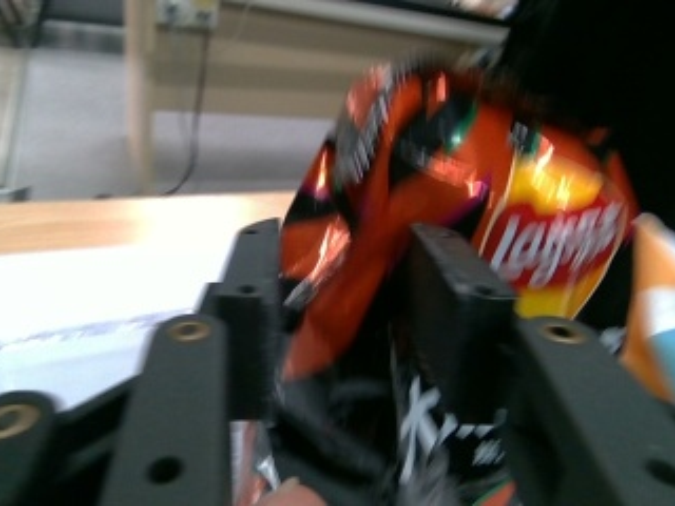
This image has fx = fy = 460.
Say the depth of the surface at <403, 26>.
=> 1.618 m.
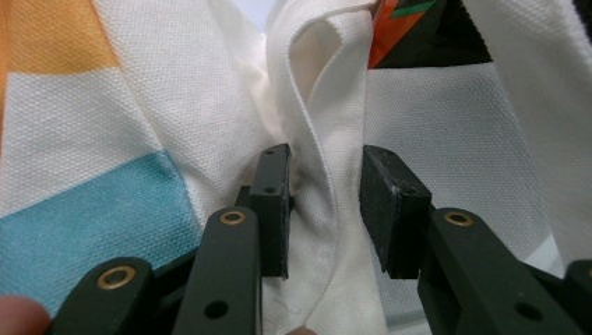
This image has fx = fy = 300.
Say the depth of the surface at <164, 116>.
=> 0.092 m.
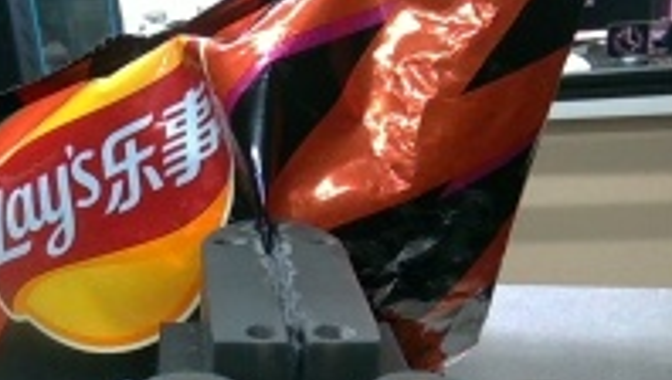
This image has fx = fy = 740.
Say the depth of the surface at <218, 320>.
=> 0.082 m.
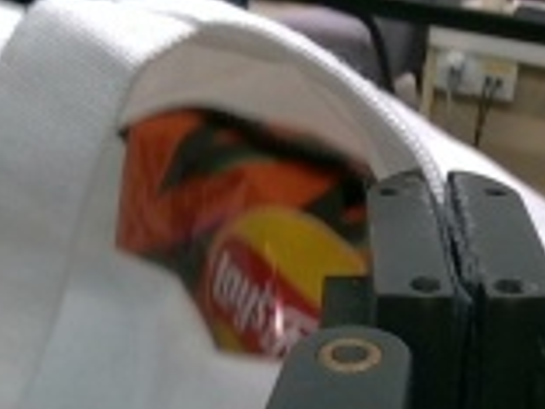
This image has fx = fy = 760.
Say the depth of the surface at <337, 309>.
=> 0.093 m.
